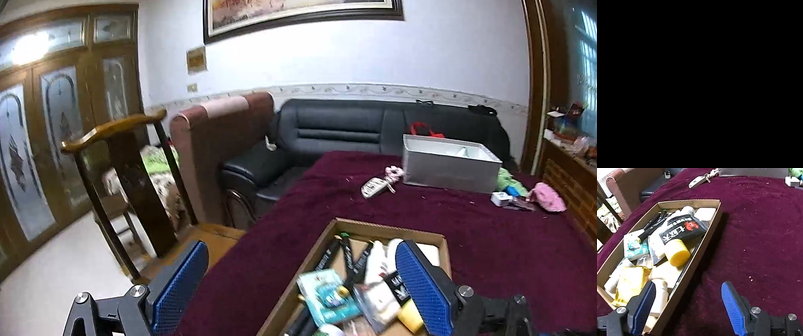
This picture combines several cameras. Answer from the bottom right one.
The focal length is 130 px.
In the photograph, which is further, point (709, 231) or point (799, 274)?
point (709, 231)

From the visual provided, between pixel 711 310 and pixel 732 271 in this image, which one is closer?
pixel 711 310

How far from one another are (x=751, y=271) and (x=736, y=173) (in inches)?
16.62

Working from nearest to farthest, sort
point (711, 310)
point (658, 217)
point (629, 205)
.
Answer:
point (711, 310)
point (658, 217)
point (629, 205)

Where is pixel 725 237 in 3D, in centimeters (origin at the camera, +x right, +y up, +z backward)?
(5.4, 3.1, -27.4)

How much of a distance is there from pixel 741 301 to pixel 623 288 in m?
0.188

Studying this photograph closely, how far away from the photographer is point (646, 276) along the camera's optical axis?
218 mm

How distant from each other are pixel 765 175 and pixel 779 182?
6.4 centimetres

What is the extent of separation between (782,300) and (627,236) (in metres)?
0.347

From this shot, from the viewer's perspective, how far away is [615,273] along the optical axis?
23.8 centimetres

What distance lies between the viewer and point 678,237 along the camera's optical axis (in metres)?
0.250

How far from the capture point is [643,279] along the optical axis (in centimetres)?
20.7

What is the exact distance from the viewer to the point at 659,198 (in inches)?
18.68

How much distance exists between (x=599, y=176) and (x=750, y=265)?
3.076 meters

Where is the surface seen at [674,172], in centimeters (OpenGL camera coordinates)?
(-30.7, 101.6, -147.4)

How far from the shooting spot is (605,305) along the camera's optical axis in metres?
0.219

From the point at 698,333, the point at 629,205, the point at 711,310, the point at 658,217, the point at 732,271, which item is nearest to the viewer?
the point at 698,333

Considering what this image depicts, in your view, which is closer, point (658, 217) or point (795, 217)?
point (795, 217)

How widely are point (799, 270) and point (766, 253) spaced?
0.239 ft

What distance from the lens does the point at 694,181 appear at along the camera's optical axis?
1.573 feet

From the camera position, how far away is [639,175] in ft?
3.774

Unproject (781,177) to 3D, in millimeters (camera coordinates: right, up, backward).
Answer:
(321, 282, -386)

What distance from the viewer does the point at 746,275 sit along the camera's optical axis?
0.209 meters
